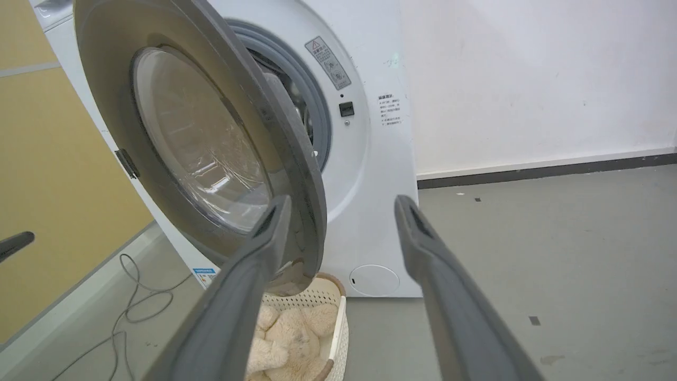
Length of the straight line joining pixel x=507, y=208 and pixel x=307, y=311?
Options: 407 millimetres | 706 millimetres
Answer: 706 millimetres
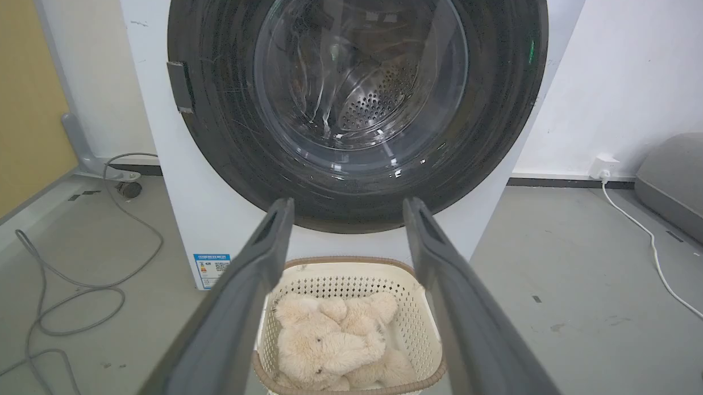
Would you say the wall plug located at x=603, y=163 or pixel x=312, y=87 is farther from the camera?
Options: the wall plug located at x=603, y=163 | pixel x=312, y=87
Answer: the wall plug located at x=603, y=163
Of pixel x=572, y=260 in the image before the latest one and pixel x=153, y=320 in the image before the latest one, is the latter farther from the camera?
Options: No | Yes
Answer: Yes
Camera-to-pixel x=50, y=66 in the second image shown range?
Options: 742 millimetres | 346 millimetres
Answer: 742 millimetres
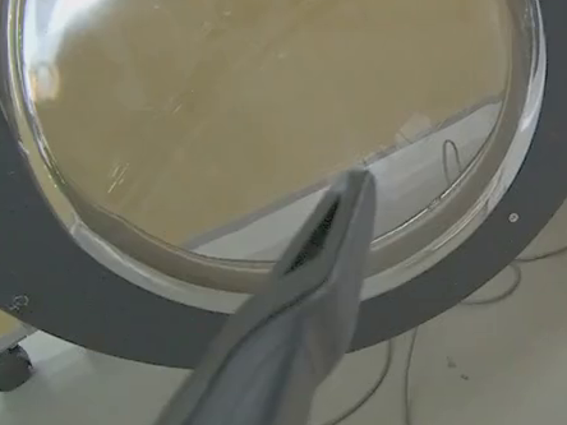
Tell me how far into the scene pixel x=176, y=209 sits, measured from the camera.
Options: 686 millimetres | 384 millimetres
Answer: 384 millimetres
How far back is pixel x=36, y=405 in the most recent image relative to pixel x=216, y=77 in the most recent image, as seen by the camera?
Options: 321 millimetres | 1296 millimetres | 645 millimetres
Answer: 645 millimetres
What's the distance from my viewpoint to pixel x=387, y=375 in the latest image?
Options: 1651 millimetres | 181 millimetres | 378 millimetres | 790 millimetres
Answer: 790 millimetres
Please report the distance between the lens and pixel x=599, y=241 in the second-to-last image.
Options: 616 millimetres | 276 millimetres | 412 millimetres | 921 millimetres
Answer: 921 millimetres
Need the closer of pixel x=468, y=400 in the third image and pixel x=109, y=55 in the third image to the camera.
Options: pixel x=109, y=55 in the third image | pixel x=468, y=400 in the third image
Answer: pixel x=109, y=55 in the third image
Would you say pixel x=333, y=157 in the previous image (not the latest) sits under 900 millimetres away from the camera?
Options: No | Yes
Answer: Yes
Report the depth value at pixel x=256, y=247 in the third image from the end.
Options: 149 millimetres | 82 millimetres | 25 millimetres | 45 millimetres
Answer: 82 millimetres
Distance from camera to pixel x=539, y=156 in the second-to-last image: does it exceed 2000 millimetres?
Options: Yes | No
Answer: No
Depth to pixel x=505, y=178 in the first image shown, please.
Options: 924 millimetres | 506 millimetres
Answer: 924 millimetres
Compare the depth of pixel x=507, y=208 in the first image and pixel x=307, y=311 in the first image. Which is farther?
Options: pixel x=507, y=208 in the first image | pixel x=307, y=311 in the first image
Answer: pixel x=507, y=208 in the first image
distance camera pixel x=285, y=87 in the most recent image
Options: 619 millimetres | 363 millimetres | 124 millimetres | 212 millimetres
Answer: 363 millimetres
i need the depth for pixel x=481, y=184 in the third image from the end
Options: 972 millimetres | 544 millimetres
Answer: 972 millimetres
